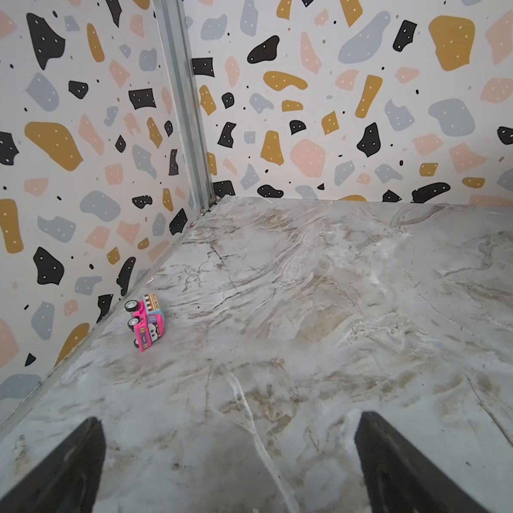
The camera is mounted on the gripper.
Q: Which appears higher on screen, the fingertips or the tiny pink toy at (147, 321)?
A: The tiny pink toy at (147, 321)
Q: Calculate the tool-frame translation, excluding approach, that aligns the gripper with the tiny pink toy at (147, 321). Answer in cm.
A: Left 7.5 cm, then down 7.4 cm
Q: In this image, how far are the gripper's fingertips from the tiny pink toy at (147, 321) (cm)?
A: Approximately 19.4 cm
